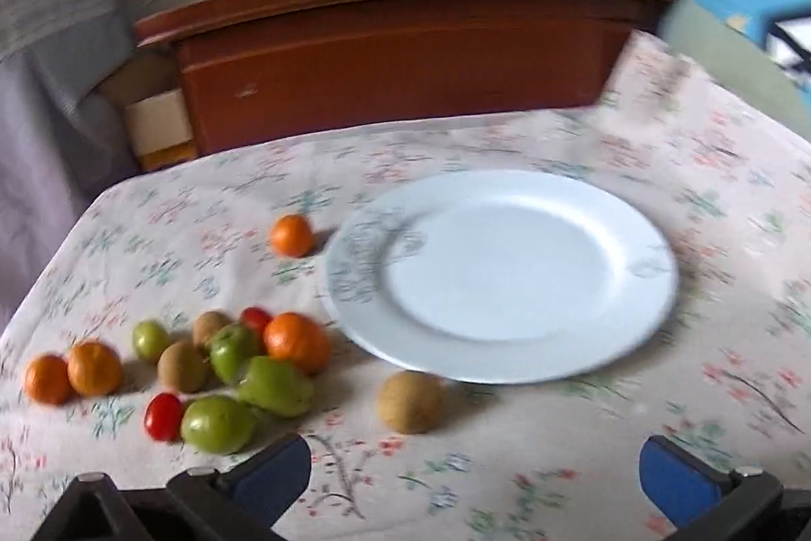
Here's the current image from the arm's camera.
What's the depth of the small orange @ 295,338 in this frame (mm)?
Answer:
229
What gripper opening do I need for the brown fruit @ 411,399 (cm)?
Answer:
2.9
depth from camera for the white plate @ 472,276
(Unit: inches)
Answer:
11.5
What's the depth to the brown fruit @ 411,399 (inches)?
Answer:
8.1
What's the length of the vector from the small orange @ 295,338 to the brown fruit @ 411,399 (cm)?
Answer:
6.8
